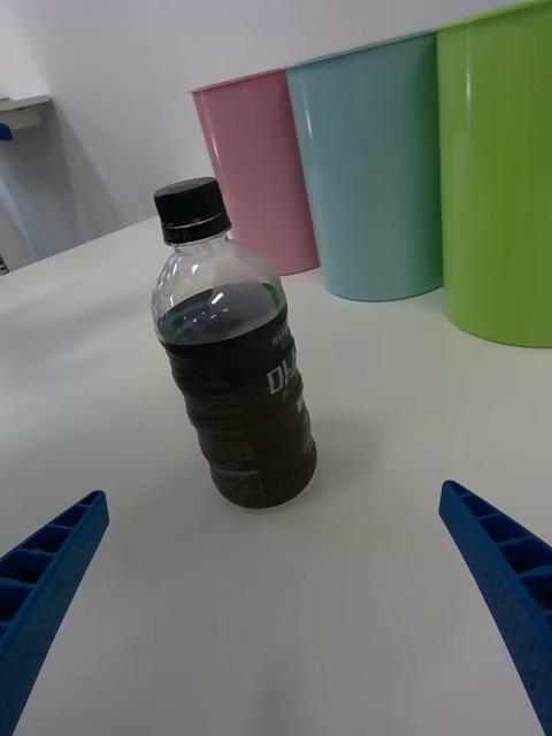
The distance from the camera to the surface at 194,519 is 27.6 cm.
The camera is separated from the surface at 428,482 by 26.4 cm.
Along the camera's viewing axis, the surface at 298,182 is 51.7 cm out.
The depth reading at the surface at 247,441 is 23.9 cm.
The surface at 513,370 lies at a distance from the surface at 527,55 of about 19.9 cm.
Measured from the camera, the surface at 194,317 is 20.6 cm away.
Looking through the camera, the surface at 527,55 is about 25.5 cm away.
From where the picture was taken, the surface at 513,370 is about 33.2 cm away.
